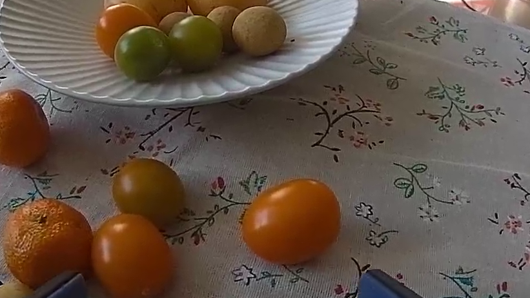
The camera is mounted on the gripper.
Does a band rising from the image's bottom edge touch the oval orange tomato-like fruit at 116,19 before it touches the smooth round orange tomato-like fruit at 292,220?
no
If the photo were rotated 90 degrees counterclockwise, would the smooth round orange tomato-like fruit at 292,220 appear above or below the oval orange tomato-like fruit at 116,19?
above
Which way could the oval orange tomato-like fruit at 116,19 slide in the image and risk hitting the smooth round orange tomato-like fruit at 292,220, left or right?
right
